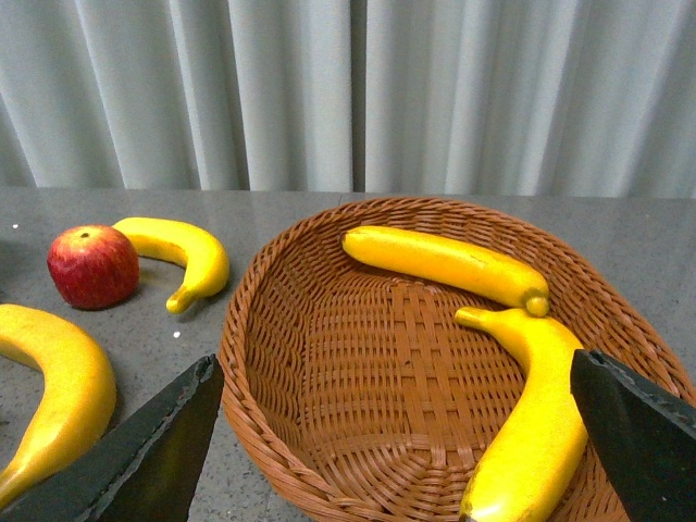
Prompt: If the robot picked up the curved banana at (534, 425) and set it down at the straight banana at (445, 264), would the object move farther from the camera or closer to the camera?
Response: farther

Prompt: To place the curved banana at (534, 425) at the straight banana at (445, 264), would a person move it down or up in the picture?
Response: up

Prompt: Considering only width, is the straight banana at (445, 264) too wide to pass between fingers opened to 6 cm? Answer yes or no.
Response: no

